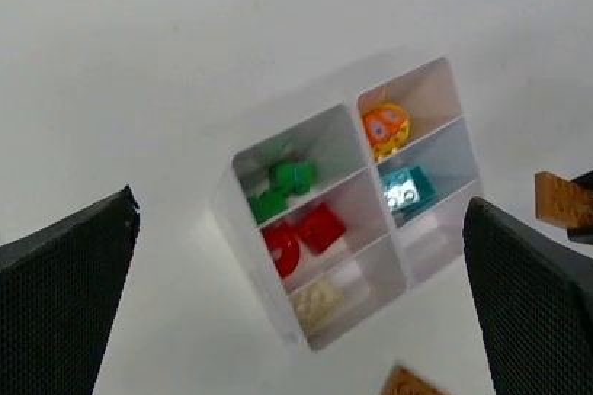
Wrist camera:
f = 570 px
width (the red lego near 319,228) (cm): 3
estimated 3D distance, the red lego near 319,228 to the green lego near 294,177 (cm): 5
